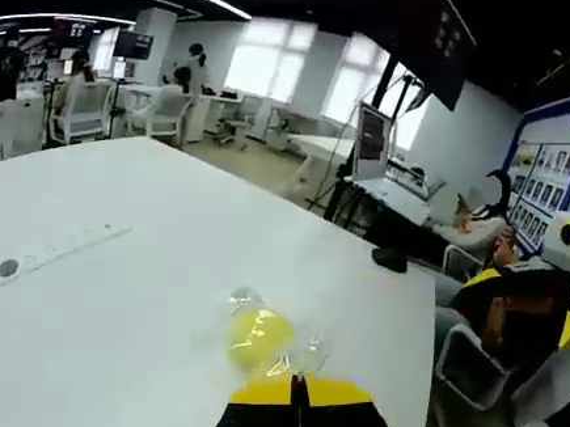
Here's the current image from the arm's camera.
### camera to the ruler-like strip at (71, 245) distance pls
About 14.1 inches from the camera.

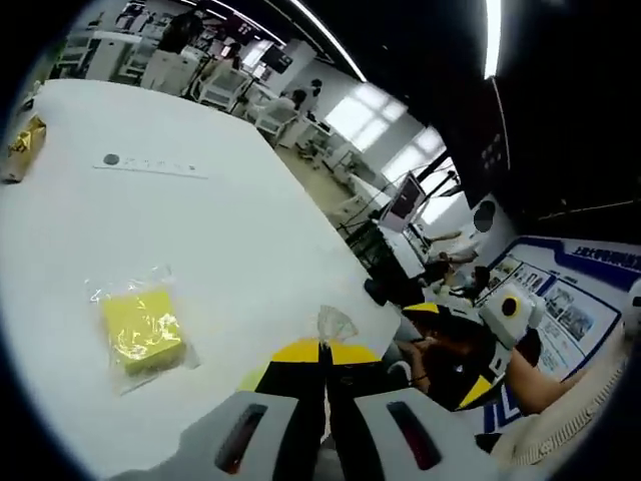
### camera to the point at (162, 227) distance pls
About 10.7 inches from the camera.

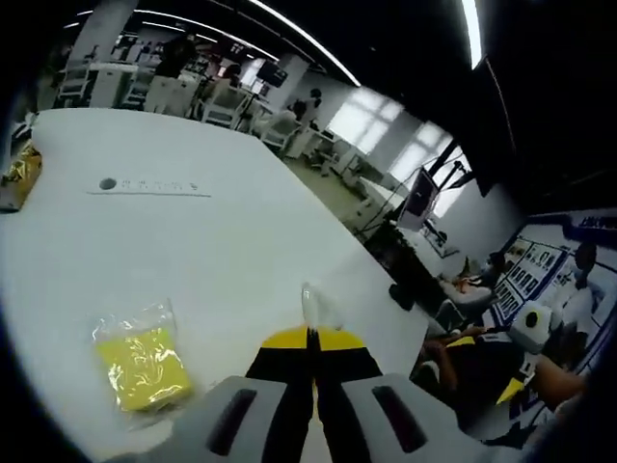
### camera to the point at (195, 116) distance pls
About 81.8 inches from the camera.

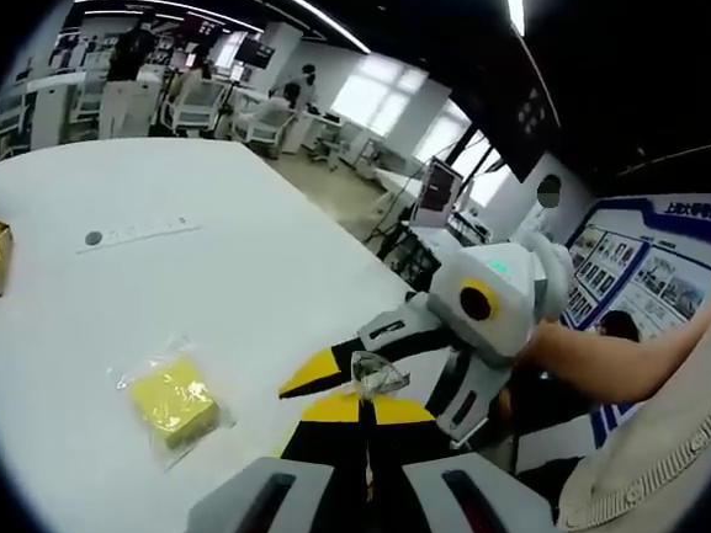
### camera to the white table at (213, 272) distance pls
About 16.5 inches from the camera.

